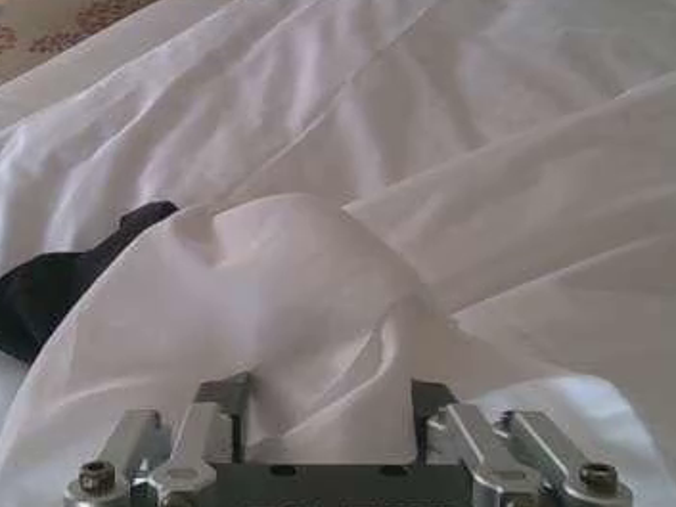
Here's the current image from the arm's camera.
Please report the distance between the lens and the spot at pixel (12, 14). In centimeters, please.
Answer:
approximately 307.2 centimeters
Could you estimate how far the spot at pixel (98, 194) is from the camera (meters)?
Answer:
approximately 0.739 meters
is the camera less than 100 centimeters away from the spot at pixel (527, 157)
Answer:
yes
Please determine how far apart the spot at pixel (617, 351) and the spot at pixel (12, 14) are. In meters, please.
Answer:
approximately 3.288 meters
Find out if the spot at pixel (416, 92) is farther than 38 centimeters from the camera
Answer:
yes
